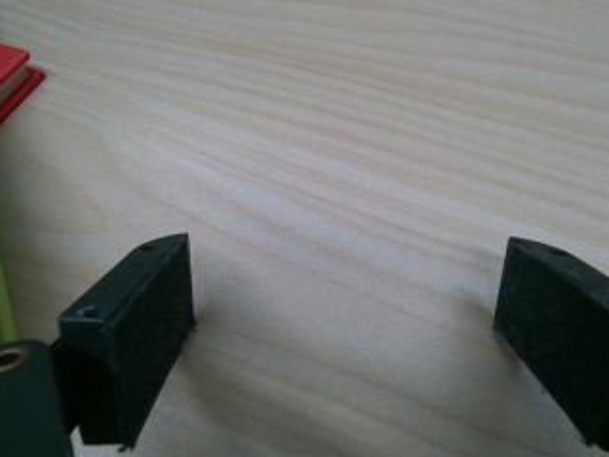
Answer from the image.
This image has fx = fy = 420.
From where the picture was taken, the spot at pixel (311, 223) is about 11.6 centimetres away.
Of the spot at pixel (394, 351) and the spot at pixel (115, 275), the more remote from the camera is the spot at pixel (394, 351).
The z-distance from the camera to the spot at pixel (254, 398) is 9.3 centimetres.
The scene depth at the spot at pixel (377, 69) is 14.8 centimetres.
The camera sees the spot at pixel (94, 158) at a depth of 12.7 centimetres.
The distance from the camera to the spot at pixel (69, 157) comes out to 12.8 centimetres.
